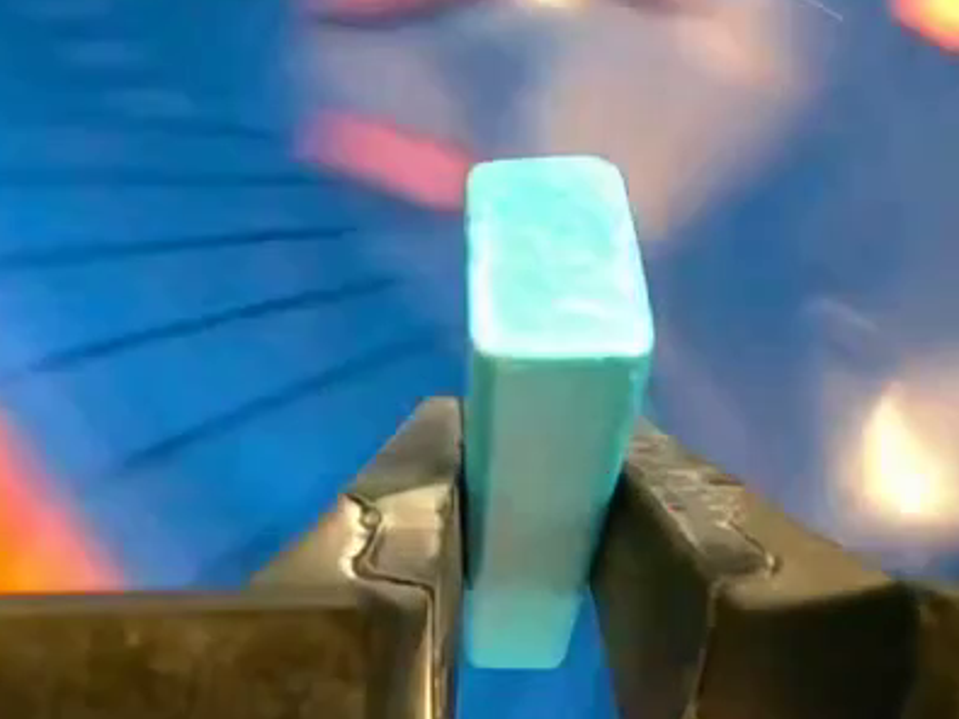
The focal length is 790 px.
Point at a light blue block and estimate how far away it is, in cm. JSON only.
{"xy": [554, 314], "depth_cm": 7.1}
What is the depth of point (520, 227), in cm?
7.6
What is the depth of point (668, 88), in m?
0.304
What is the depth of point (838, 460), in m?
0.291
